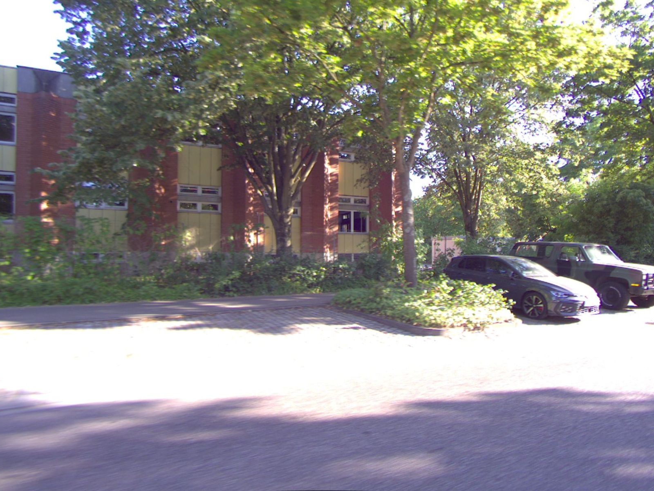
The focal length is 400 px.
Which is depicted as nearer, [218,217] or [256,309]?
[256,309]

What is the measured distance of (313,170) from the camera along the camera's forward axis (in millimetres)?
24725

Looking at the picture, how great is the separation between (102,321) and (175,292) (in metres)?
3.68

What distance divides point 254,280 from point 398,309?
5.90 meters

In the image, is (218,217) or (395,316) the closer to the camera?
(395,316)

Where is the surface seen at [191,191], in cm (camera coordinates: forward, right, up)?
(2244, -758, 290)

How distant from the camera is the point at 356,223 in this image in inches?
1263

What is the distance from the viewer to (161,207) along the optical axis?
2147 cm

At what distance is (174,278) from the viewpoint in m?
12.6

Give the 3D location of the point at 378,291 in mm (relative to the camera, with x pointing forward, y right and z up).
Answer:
(9743, 1254, -1066)

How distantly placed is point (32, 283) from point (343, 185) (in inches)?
735

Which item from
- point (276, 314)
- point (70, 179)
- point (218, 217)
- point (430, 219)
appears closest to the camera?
point (276, 314)

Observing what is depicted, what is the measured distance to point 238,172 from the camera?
22814 millimetres

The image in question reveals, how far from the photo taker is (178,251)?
43.6 feet

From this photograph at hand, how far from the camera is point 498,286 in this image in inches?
360

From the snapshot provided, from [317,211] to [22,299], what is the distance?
16658 mm

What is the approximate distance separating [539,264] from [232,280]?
29.7 ft

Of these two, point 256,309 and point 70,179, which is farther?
point 70,179

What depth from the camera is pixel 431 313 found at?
8050 mm

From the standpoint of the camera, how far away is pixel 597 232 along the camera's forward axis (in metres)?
24.8

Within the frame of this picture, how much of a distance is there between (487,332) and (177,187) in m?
19.0

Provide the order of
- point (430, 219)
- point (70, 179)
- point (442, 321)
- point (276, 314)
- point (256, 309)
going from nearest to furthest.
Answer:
point (442, 321)
point (276, 314)
point (256, 309)
point (70, 179)
point (430, 219)

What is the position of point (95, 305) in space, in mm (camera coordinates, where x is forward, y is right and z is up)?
(9345, -5386, -1344)
